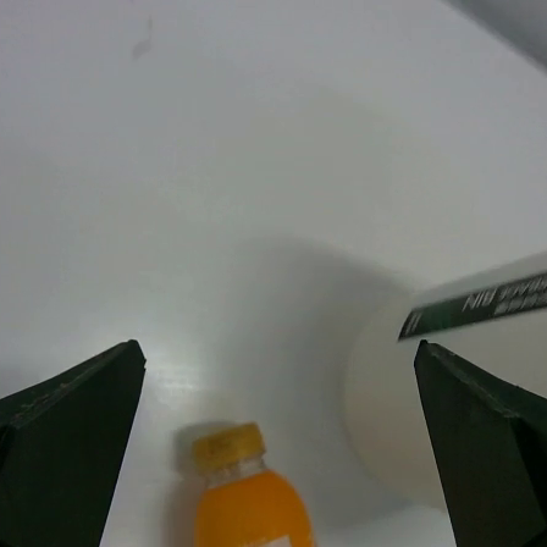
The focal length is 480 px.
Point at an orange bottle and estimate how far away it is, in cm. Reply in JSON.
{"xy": [252, 513], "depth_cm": 23.7}
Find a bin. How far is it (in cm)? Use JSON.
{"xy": [526, 366], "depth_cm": 21.3}
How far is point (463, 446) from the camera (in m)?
0.109
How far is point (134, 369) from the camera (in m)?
0.145
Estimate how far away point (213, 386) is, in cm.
29.4
